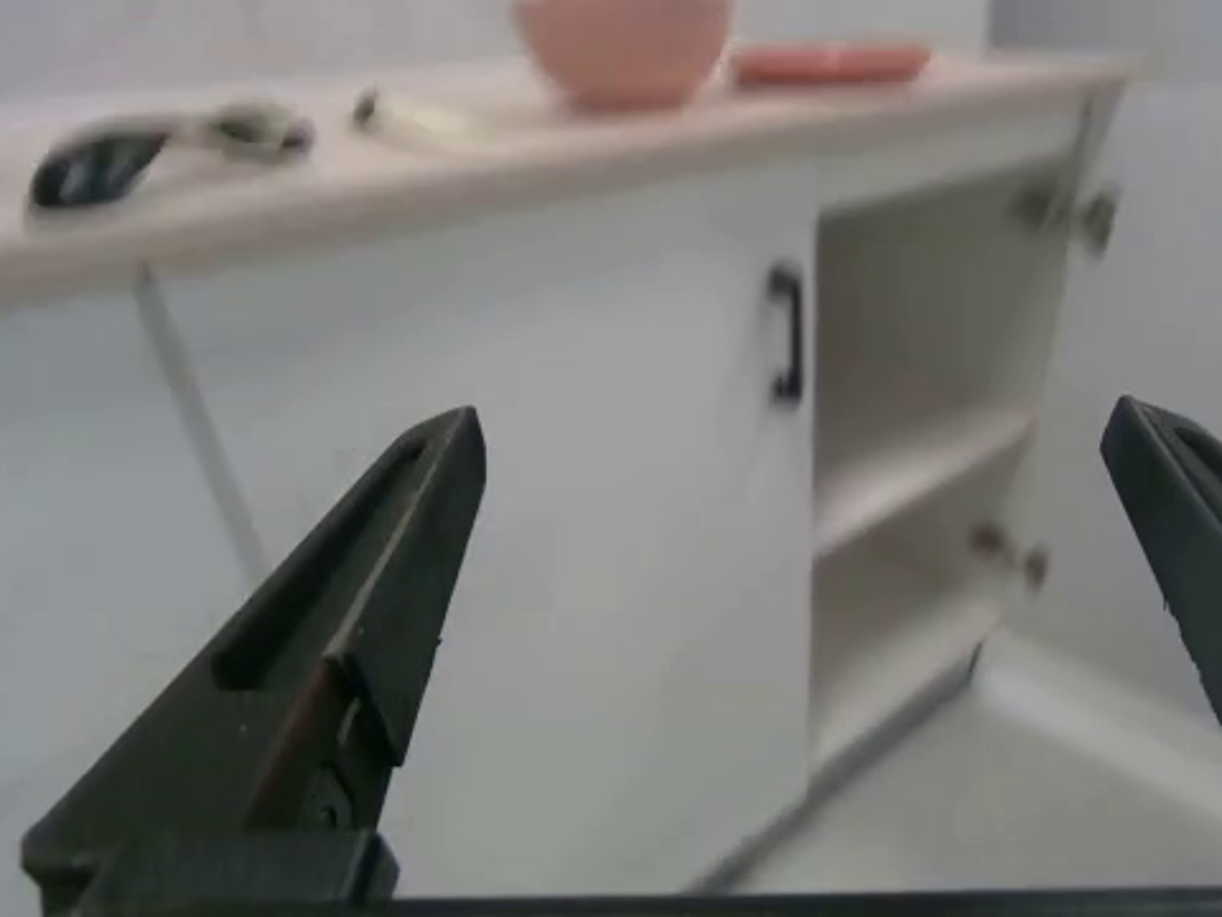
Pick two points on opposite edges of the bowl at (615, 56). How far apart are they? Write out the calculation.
Actual size ≈ 11.8 cm
Endpoints: (533, 56), (719, 56)
Apparent size = 719 − 533 = 186 px
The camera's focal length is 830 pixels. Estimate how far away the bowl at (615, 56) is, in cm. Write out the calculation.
Distance = focal length × actual size / apparent size = 830 × 11.8 / 186 = 52.7 cm
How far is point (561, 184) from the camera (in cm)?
43.7
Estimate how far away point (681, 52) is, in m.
0.51
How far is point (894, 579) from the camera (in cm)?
114.6
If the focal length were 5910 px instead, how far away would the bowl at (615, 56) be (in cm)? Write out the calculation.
Distance = focal length × actual size / apparent size = 5910 × 11.8 / 186 = 374.9 cm
